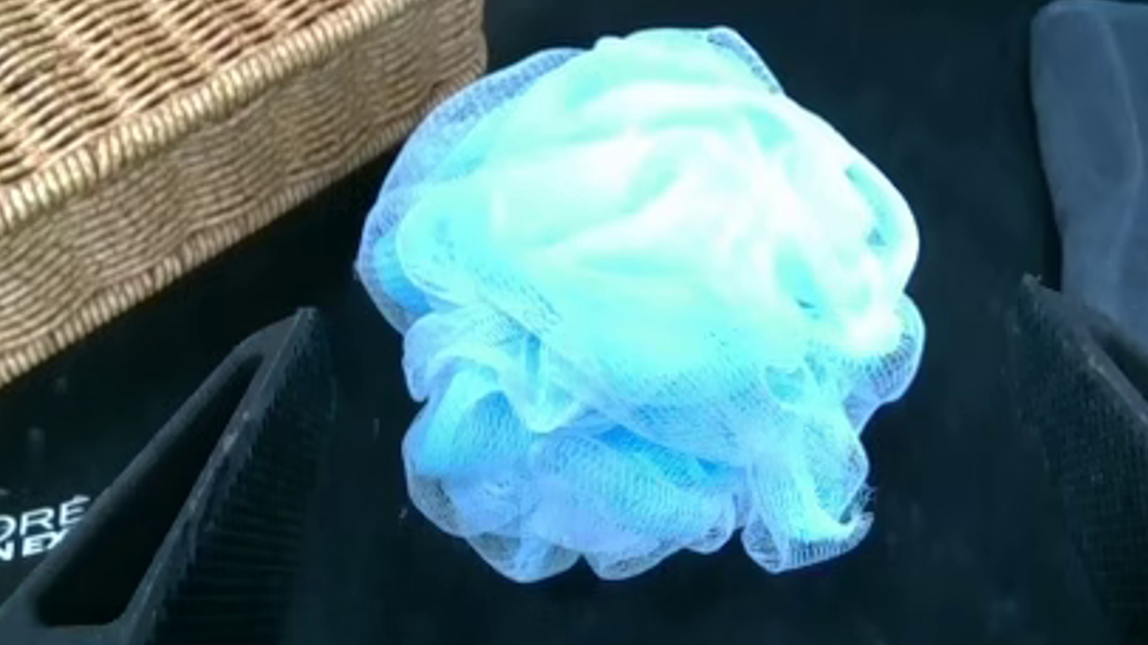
The width of the loofah is 12.7 centimeters.
Comparing the loofah with the tube, the object at greater depth is the tube.
